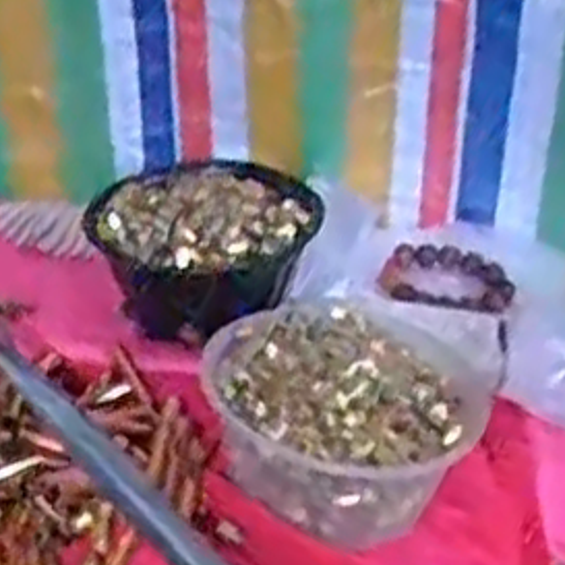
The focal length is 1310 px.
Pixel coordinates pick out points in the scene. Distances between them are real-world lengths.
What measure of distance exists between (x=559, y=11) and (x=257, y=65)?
0.21 meters

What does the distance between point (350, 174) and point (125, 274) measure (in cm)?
20.6

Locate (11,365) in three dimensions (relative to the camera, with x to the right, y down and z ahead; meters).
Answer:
(-0.151, 0.046, 0.721)

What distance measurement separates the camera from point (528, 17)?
907 mm

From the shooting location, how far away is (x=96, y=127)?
3.405 ft

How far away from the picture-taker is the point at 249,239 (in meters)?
0.90

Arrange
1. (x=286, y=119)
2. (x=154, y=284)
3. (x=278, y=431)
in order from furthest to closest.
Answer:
(x=286, y=119), (x=154, y=284), (x=278, y=431)

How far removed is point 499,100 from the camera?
95.5 cm

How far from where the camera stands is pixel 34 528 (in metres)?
0.72

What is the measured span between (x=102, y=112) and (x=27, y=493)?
1.280 feet

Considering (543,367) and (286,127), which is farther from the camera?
(286,127)

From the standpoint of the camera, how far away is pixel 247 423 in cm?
72.5

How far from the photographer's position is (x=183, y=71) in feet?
3.26

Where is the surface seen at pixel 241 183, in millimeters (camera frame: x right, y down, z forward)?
(-30, -70, 938)

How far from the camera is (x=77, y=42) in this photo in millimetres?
996

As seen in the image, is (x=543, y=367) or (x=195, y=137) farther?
(x=195, y=137)

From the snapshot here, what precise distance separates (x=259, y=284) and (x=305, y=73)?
18.0 centimetres

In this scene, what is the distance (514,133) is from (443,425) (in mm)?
280

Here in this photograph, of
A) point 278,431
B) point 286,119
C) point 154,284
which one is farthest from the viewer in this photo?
point 286,119

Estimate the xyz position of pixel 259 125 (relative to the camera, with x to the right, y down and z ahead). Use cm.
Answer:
(-1.8, -11.8, 100.7)

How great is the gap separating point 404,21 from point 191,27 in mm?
152

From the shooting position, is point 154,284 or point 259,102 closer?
point 154,284

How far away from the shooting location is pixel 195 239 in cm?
89.3
